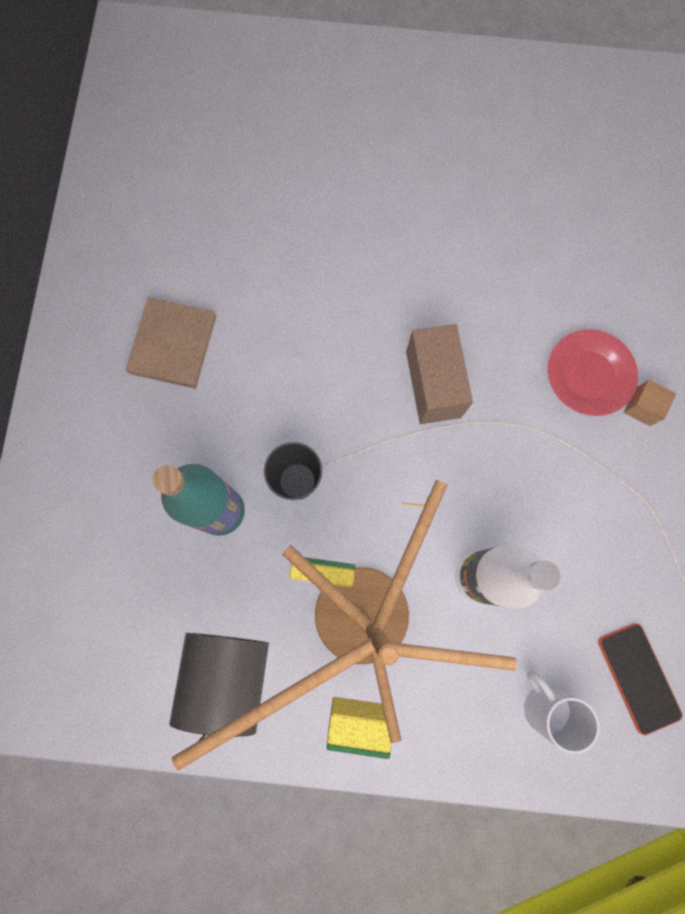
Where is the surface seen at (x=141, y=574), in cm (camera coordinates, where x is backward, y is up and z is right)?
(-92.7, -17.5, -30.0)

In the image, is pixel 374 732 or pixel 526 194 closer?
pixel 374 732

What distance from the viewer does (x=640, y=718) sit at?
0.884 metres

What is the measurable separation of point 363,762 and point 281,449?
458 millimetres

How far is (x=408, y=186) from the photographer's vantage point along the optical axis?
3.465 ft

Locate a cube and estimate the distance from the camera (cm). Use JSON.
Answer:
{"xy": [650, 402], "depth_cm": 93.7}

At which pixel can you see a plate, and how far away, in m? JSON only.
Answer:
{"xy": [592, 372], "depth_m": 0.989}

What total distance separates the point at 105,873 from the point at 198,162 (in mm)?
1786

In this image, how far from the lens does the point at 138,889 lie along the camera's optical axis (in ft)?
5.490

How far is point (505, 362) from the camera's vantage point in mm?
996

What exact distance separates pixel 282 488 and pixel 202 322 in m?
0.293

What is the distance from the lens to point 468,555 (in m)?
0.902

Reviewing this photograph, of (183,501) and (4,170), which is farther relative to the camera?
(4,170)

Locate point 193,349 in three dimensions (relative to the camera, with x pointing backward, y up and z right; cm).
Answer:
(-97.3, 16.8, -23.4)

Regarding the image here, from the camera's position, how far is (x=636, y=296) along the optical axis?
1020 mm

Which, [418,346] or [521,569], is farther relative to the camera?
[418,346]

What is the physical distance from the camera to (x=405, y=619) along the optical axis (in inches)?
35.58

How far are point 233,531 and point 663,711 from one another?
2.211ft

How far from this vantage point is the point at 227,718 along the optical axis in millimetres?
570
